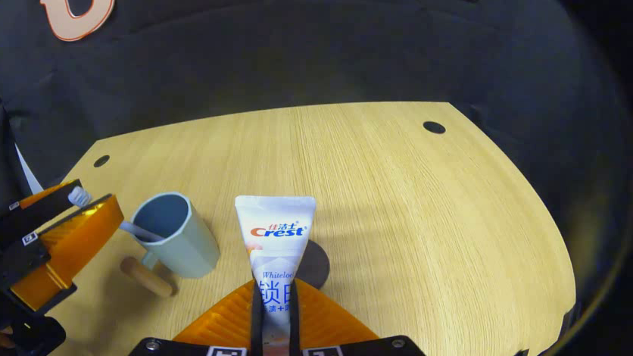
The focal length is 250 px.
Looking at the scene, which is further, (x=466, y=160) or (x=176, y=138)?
(x=176, y=138)

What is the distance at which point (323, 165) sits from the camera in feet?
1.322

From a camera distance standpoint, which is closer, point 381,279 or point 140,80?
point 381,279

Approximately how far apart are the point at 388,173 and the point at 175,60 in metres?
0.528

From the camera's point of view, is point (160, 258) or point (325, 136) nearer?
point (160, 258)

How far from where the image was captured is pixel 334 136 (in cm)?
47.1

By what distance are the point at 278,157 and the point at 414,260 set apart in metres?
0.286

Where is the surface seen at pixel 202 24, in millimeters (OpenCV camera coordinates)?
(-212, -377, 391)

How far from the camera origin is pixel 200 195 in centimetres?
35.5

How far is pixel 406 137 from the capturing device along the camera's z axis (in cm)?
46.6

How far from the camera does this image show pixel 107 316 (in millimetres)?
180

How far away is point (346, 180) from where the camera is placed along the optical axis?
14.71 inches

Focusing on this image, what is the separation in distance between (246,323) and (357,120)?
0.489 m

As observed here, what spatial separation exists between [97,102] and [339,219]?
74.9 cm

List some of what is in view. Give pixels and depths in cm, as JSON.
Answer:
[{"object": "dark round coaster", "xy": [317, 263], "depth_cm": 26.0}, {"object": "white toothpaste", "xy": [275, 254], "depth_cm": 12.7}]

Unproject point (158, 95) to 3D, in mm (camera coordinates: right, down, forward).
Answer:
(-393, -257, 521)

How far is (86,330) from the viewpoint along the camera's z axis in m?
0.152

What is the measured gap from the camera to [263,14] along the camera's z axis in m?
0.394
